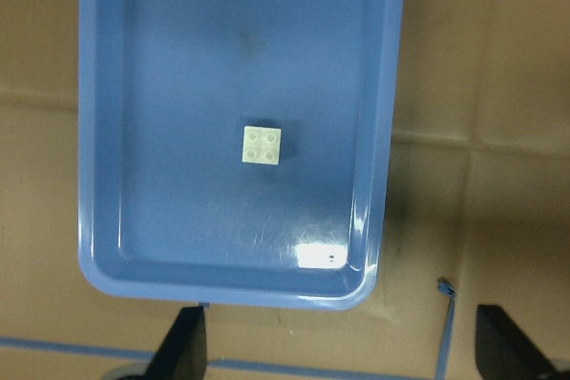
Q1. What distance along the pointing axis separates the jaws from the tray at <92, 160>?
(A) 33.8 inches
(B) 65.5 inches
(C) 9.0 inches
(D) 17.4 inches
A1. (C) 9.0 inches

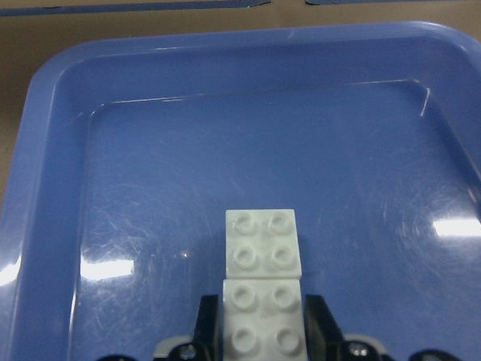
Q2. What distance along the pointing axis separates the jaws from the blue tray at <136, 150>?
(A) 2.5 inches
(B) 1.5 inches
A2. (A) 2.5 inches

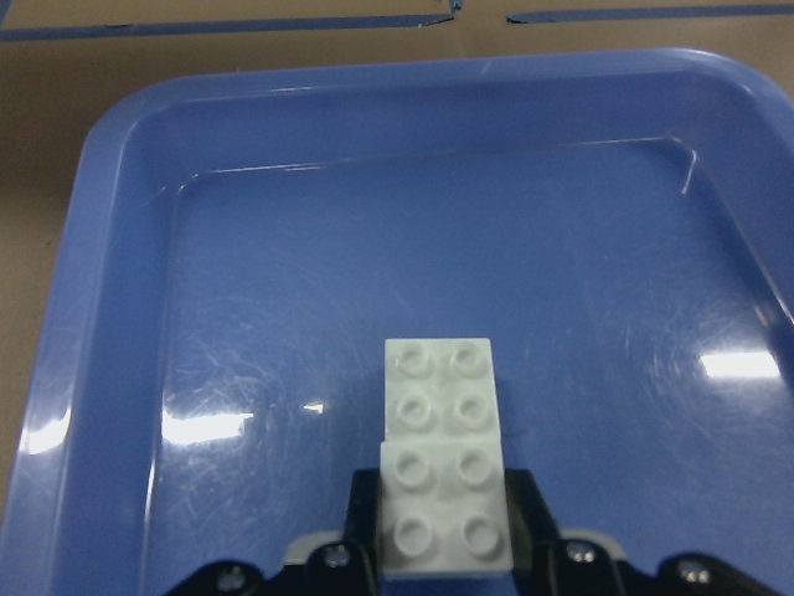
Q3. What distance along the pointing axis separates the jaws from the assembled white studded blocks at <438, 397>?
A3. 0.3 inches

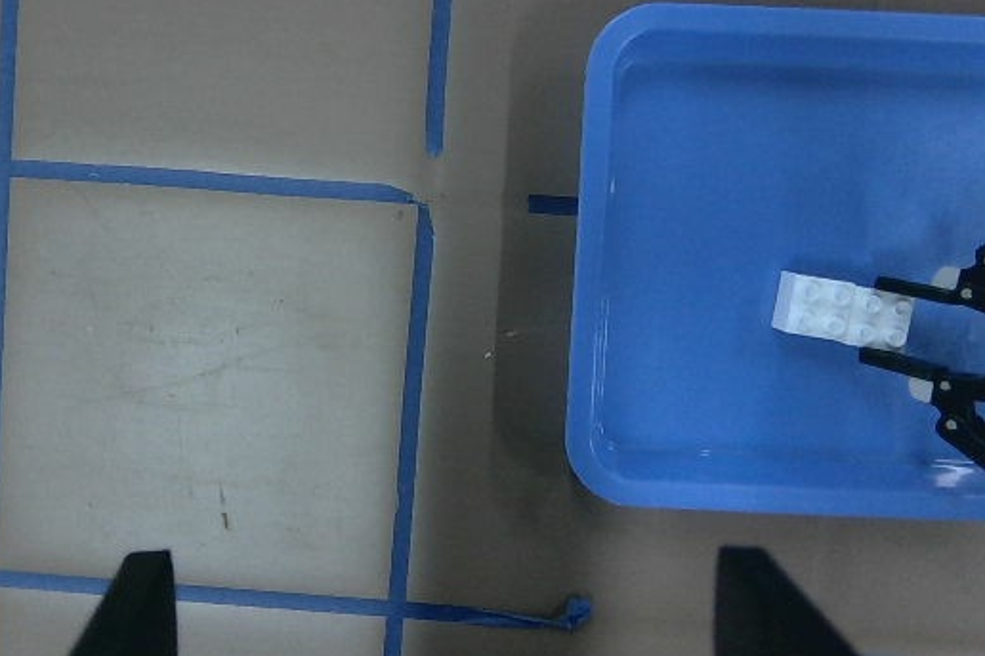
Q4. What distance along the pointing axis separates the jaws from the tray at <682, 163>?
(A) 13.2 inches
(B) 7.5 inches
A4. (A) 13.2 inches

